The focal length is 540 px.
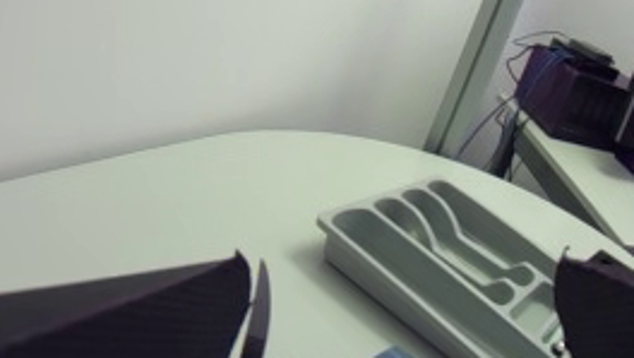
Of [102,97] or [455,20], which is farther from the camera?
[455,20]

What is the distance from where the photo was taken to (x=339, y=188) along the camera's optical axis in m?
0.854

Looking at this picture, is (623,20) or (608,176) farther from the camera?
(623,20)

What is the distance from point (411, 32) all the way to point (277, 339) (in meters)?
0.882

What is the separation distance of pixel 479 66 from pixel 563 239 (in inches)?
14.56

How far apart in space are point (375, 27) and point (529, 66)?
613 mm

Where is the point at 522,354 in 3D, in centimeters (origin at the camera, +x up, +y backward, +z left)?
(-21.0, -58.3, -23.3)

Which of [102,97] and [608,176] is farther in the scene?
[608,176]

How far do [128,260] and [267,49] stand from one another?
0.468m

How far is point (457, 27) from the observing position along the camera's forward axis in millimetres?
1382

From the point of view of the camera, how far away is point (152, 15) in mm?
703

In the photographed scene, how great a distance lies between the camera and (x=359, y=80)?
116.4 centimetres

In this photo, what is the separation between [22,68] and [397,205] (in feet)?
1.743

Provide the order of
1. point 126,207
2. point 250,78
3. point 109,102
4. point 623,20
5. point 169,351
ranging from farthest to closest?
1. point 623,20
2. point 250,78
3. point 109,102
4. point 126,207
5. point 169,351

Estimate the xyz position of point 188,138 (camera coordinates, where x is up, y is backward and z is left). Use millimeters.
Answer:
(64, -880, 213)

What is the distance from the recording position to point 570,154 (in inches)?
51.36

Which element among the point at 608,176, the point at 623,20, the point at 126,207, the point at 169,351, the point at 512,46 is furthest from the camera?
the point at 623,20

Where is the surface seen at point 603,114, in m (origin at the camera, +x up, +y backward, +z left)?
(0.172, -1.356, -0.794)

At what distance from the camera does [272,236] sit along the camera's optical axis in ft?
2.306

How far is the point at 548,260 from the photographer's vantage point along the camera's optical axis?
0.735 m

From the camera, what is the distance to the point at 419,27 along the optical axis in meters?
1.234

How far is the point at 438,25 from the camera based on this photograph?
4.240ft

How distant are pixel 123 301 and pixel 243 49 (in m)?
0.835
